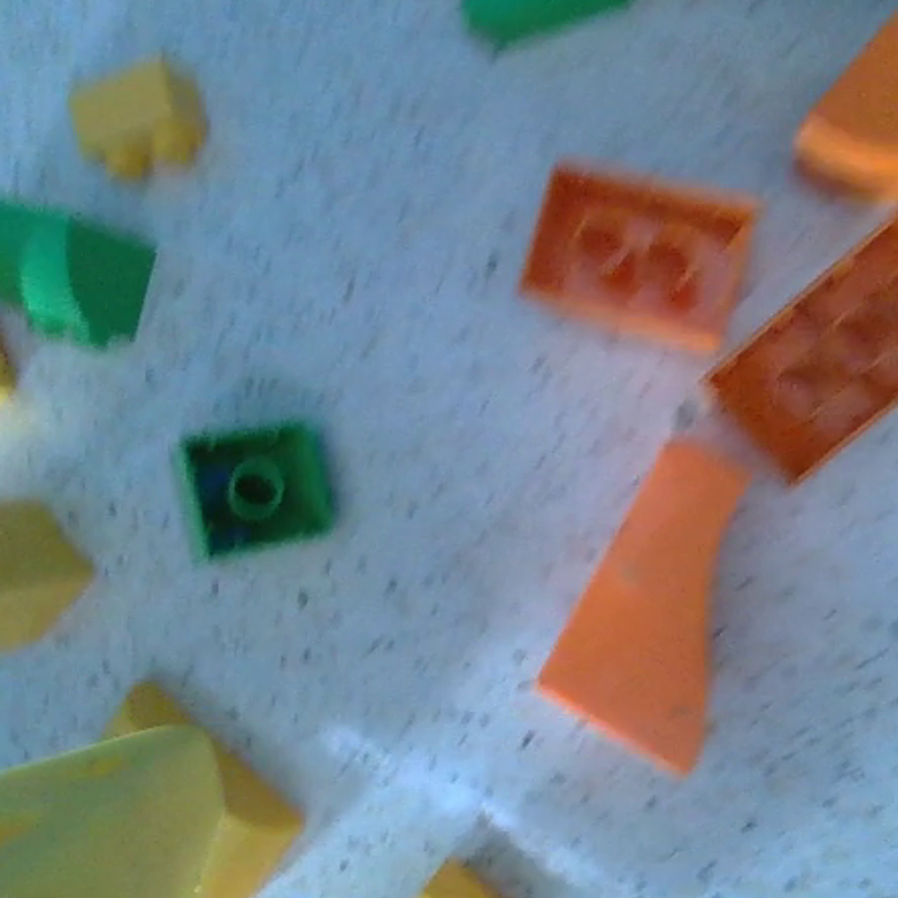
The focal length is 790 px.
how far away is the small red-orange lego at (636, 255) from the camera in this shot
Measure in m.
Estimated at 0.180 m.
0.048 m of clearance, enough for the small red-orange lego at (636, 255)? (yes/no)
yes
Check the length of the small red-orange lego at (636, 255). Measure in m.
I'd guess 0.048 m.
